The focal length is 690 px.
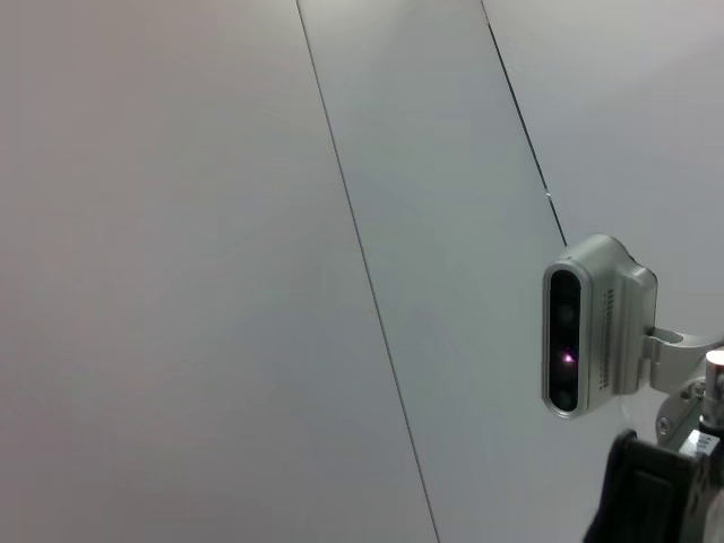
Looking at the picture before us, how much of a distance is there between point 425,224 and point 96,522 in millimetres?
415

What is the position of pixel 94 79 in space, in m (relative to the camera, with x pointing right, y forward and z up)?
(-0.184, 0.492, 0.138)

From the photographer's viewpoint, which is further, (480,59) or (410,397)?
(480,59)

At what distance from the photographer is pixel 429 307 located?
0.651 metres

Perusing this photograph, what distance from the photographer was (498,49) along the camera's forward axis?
89.0cm

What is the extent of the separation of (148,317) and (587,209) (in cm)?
58.4

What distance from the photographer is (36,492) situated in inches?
14.87

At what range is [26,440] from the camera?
1.258ft

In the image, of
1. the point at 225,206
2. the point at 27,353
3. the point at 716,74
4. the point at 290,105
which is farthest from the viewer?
the point at 716,74

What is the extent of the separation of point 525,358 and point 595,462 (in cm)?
14.2

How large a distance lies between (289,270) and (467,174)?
30.5 centimetres

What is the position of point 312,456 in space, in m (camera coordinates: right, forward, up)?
(-0.031, 0.506, -0.134)

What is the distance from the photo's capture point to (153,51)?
536 mm

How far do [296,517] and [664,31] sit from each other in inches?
25.29

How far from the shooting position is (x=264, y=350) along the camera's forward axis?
1.669ft

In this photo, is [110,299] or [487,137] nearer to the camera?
[110,299]

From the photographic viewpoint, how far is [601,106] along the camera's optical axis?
32.15 inches

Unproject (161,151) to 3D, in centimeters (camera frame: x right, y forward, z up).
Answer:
(-14.2, 50.8, 9.1)

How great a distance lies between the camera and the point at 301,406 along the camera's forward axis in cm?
51.4

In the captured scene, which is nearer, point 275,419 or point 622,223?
point 275,419

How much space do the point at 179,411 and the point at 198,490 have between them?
0.051m

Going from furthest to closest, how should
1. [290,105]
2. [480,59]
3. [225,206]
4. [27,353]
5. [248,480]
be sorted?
[480,59] → [290,105] → [225,206] → [248,480] → [27,353]

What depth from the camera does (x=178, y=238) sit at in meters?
0.492
